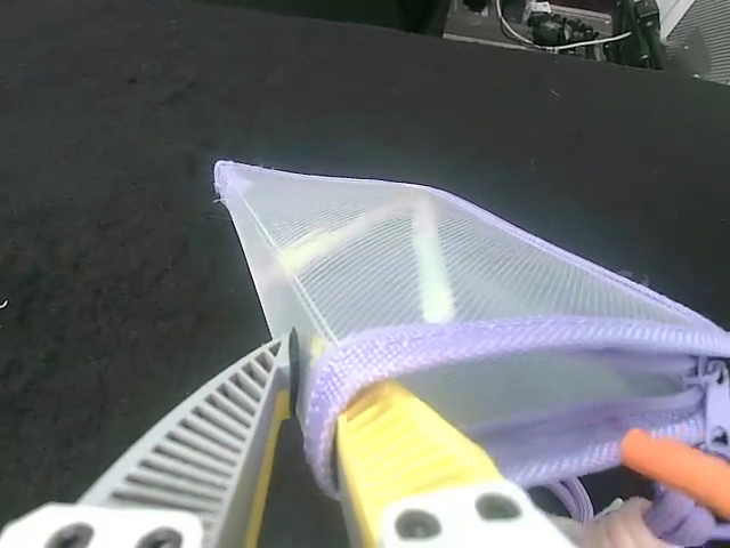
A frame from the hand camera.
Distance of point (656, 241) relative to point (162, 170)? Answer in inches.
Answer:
Measured in 3D, the distance from point (162, 170) to point (656, 241) is 11.3 in.
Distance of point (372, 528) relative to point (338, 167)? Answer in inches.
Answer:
Measured in 3D, the distance from point (338, 167) to point (372, 528) is 9.9 in.
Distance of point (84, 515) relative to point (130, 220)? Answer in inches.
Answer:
Measured in 3D, the distance from point (130, 220) to point (84, 515) is 9.1 in.
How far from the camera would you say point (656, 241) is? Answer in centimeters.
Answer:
The range from the camera to point (656, 241) is 30.2 cm.
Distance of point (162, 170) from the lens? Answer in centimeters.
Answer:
Point (162, 170) sits 29.4 cm from the camera.
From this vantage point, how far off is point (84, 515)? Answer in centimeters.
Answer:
Relative to the camera, point (84, 515) sits at a depth of 7.0 cm.
